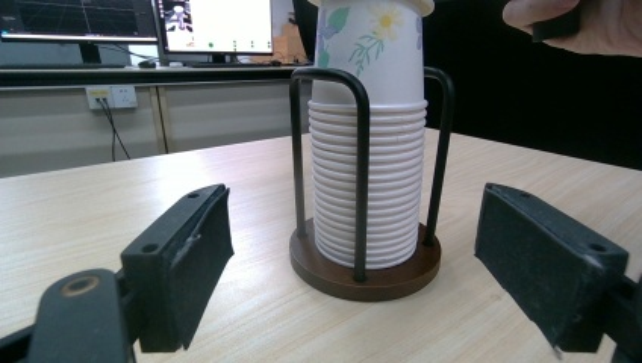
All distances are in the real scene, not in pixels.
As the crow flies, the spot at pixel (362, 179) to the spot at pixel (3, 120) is 1524 millimeters.
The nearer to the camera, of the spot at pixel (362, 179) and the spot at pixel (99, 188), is the spot at pixel (362, 179).
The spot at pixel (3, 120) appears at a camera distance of 1156 millimeters.
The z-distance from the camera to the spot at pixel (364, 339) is 169 millimeters.
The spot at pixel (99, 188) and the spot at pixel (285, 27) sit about 2159 millimeters from each other.
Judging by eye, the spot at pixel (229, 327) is 176 millimeters from the camera.
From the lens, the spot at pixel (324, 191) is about 204 millimeters away.
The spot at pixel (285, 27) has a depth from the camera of 2239 millimeters.
